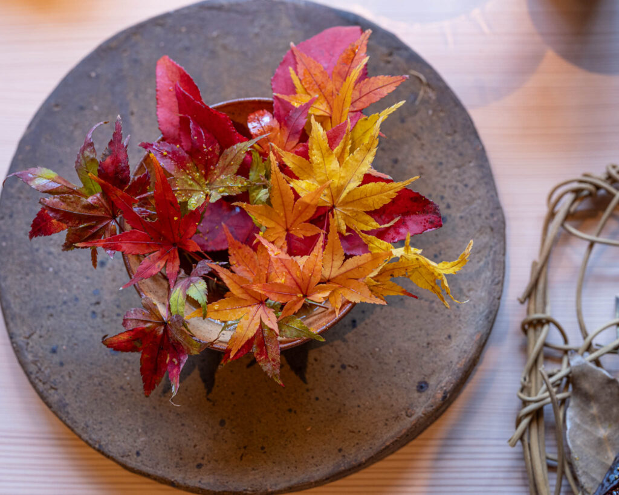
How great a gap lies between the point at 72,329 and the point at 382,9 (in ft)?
1.77

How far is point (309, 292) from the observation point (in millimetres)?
353

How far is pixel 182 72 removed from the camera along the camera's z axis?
1.38ft

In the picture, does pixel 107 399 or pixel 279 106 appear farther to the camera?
pixel 107 399

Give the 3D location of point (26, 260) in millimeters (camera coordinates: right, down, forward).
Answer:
(-300, 13, 541)

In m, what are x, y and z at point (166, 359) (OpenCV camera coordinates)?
(-0.11, 0.08, 0.38)

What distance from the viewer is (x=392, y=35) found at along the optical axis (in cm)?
60

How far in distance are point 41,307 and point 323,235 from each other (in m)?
0.35

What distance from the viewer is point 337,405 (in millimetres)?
508

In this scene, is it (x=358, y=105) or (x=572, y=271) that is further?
(x=572, y=271)

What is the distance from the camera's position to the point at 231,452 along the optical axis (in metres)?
0.50

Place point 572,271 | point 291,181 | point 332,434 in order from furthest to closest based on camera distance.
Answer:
1. point 572,271
2. point 332,434
3. point 291,181

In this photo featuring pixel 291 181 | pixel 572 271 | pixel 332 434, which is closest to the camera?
pixel 291 181

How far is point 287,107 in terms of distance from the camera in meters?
0.43

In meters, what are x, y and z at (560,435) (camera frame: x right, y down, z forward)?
(0.25, 0.19, 0.50)

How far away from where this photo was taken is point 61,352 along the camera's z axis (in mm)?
521

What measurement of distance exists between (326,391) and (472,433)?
0.56ft

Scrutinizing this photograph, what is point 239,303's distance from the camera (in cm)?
36

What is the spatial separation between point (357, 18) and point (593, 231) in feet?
1.22

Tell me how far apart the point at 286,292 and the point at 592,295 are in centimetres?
42

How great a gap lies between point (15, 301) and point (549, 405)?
0.58 m

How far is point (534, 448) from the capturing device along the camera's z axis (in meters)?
0.52
